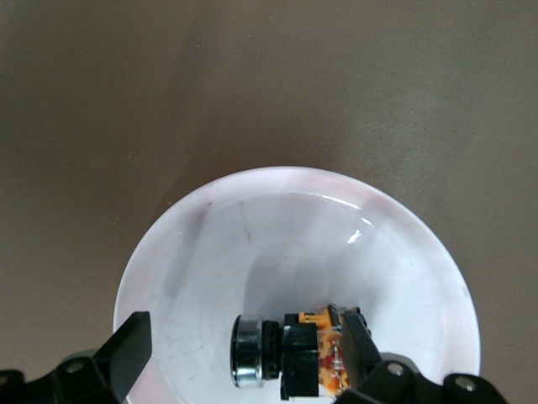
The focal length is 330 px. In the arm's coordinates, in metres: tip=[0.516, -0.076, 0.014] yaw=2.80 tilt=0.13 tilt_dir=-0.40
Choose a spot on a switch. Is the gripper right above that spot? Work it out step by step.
Switch: pixel (302, 361)
Going straight down, the gripper lands at: (250, 320)
Gap right in the picture ≈ 0.026 m
Gap up in the picture ≈ -0.014 m
Picture right, in the arm's axes = (cos(yaw), sin(yaw)) = (cos(2.80), sin(2.80)) = (-0.942, 0.335)
Picture up, in the arm's axes = (-sin(yaw), cos(yaw)) = (-0.335, -0.942)
Move = gap right · picture right + gap up · picture up = 0.026 · (-0.942, 0.335) + (-0.014) · (-0.335, -0.942) = (-0.020, 0.022) m
New position = tip + move = (0.516, -0.076) + (-0.020, 0.022) = (0.496, -0.054) m
Distance to move = √((-0.020)² + 0.022²) = 0.030 m
Lined up (within 0.02 m)? 0.030 ≥ 0.02, so no
